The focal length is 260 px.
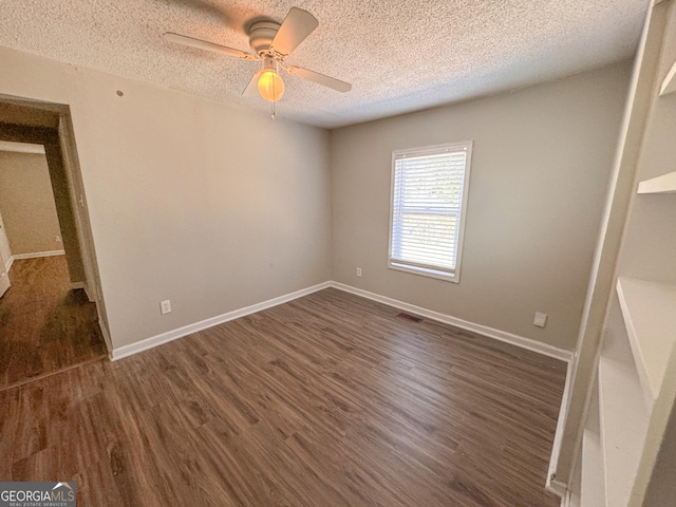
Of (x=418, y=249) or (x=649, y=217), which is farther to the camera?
(x=418, y=249)

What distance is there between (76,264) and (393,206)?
4667 mm

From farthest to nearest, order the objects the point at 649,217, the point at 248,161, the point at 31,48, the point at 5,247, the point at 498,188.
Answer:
the point at 5,247, the point at 248,161, the point at 498,188, the point at 31,48, the point at 649,217

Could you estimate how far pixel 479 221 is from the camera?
265 centimetres

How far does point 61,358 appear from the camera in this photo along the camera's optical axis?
2.30 meters

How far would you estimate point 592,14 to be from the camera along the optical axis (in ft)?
4.52

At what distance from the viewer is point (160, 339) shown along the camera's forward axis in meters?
2.58

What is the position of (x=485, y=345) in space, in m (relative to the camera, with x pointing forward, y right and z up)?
(2.55, 1.42, -0.89)

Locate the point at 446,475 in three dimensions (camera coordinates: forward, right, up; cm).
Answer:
(136, 56, -115)

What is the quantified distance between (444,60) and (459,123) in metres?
0.94

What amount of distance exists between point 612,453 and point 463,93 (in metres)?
2.67

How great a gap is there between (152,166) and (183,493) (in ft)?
7.90

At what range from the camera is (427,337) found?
271 centimetres

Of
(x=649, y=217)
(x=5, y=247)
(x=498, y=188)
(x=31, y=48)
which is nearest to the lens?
(x=649, y=217)

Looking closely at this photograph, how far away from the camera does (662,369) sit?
46cm

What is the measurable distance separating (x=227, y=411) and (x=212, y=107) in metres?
2.73

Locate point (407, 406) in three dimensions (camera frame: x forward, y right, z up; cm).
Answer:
(182, 48, -105)

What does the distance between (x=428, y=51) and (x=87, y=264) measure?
417 centimetres

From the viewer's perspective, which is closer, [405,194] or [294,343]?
[294,343]

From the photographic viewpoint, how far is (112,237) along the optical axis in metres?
2.23

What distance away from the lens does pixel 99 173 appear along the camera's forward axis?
6.95 feet

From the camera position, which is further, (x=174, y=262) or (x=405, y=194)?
(x=405, y=194)

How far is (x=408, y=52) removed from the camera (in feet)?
5.75
